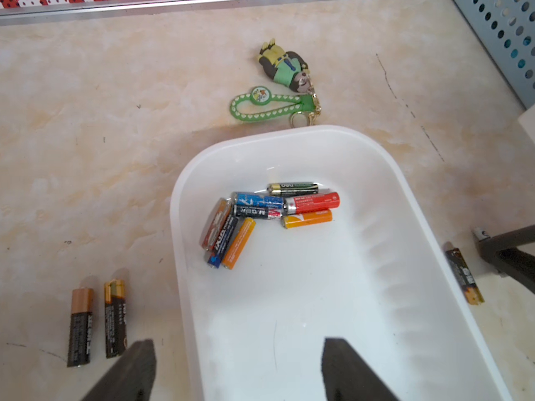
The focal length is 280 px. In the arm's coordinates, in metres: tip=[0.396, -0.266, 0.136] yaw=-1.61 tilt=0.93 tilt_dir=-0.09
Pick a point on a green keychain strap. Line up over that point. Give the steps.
Green keychain strap: at (260, 96)
Going straight down, the gripper lands at: (225, 347)
Offset right in the image ~ 0.031 m
Offset up in the image ~ 0.221 m
Image right, in the arm's axes = (cos(yaw), sin(yaw)) = (cos(-1.61), sin(-1.61)) = (-0.039, -0.999)
Image up, in the arm's axes = (-sin(yaw), cos(yaw)) = (0.999, -0.039)
Move = offset right * image right + offset up * image up = 0.031 * (-0.039, -0.999) + 0.221 * (0.999, -0.039) = (0.220, -0.040) m
Goal = tip + move = (0.396, -0.266) + (0.220, -0.040) = (0.616, -0.306) m
Distance to move = sqrt(0.220**2 + (-0.040)**2) = 0.224 m
Lined up already (within 0.02 m)? 0.224 >= 0.02, so no
